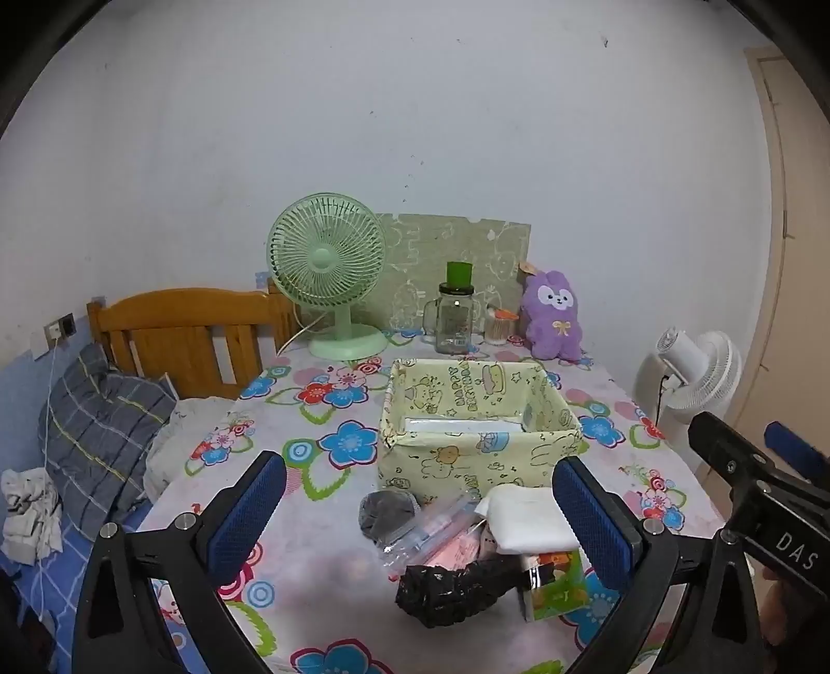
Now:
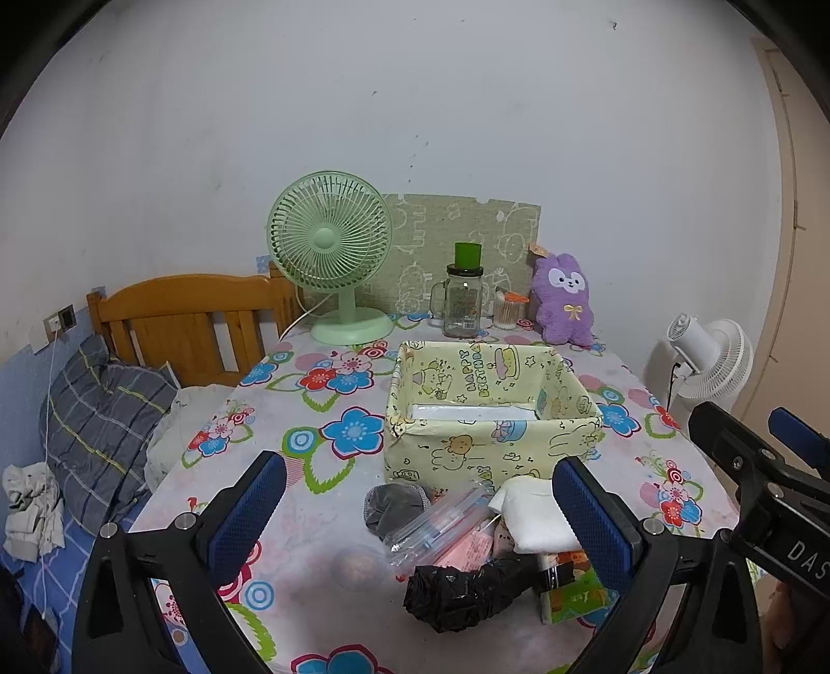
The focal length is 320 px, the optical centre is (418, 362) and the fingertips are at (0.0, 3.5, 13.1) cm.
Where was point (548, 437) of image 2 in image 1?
[530, 448]
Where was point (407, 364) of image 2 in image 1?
[399, 380]
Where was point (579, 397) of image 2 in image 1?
[561, 411]
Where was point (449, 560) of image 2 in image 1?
[438, 561]
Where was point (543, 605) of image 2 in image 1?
[526, 603]
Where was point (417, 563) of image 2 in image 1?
[408, 564]
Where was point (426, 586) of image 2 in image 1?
[416, 584]
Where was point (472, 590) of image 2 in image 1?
[458, 587]
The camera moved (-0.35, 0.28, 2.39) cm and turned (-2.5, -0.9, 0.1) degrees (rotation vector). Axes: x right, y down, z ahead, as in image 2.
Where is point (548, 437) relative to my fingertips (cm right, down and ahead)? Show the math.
In image 1: (530, 448)
Lens distortion: too large to triangulate
Depth ≈ 25.3 cm
Right of the camera ≈ 11.1 cm
Down from the camera ≈ 6.5 cm
From the fingertips = (right, down, depth) - fingertips = (11.1, 6.5, 25.3) - (0.0, 3.5, 13.1) = (11.1, 3.0, 12.2) cm
Between the fingers? no
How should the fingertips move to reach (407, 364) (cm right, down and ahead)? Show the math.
In image 1: (399, 380)
Lens distortion: small
Without the rotation = (399, 380) rotated by (2.5, 0.9, -0.1) degrees = (404, 366)
Parallax in x = 404 - 407 = -3 px, too small to triangulate
Depth ≈ 37.0 cm
Right of the camera = (x - centre x) · depth / focal length = (407 - 418) · 37.0 / 320 = -1.3 cm
Down from the camera = (y - centre y) · depth / focal length = (364 - 362) · 37.0 / 320 = 0.2 cm
From the fingertips = (right, down, depth) - fingertips = (-1.3, 0.2, 37.0) - (0.0, 3.5, 13.1) = (-1.3, -3.3, 23.9) cm
Between the fingers? no
